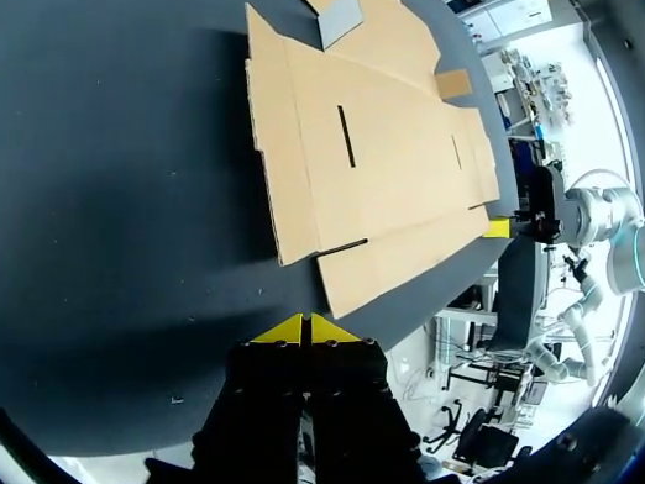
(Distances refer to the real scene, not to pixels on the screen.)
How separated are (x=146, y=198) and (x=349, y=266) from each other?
0.11 m

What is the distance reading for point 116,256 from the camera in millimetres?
82

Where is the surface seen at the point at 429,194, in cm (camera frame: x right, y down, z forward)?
(9.6, -4.1, 21.8)

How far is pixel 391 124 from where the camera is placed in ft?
0.62

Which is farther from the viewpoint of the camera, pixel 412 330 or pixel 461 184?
pixel 461 184

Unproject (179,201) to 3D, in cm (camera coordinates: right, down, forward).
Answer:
(-6.1, -1.7, 9.9)

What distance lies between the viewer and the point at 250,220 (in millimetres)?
120

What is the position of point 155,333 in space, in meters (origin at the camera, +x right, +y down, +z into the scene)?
(-0.071, 0.041, 0.091)

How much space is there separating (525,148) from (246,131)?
175.35 inches

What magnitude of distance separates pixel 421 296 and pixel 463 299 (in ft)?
5.66

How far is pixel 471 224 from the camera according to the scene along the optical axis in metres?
0.28

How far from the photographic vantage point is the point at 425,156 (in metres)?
0.22

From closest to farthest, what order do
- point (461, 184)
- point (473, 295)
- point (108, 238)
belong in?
point (108, 238) → point (461, 184) → point (473, 295)

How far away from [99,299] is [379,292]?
0.16 meters

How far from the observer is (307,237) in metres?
0.13

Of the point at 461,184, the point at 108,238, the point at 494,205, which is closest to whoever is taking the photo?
the point at 108,238

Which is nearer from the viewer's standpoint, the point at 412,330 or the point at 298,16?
the point at 298,16

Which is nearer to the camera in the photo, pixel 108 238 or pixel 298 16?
pixel 108 238

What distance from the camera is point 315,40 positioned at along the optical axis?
14.7 cm

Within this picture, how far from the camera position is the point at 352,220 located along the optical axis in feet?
0.51

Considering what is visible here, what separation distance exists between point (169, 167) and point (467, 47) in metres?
0.73

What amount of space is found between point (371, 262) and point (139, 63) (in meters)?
0.17

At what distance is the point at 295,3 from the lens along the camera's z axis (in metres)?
0.14
